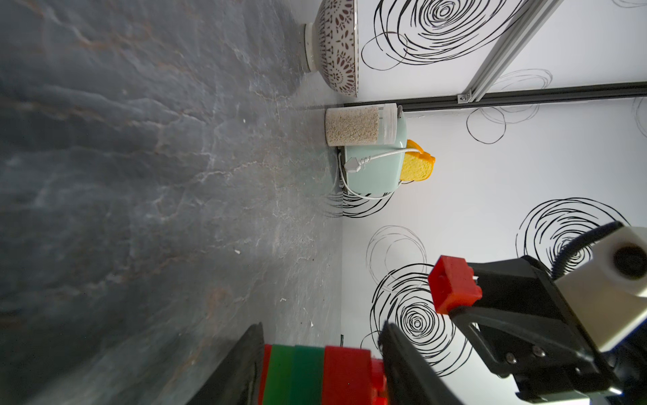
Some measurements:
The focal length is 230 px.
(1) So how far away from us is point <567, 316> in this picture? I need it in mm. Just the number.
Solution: 175
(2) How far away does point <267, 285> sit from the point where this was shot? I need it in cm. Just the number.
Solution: 16.9
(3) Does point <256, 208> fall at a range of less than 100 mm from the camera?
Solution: No.
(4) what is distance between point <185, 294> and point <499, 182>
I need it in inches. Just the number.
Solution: 34.3
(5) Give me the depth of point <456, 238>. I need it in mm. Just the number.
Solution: 707
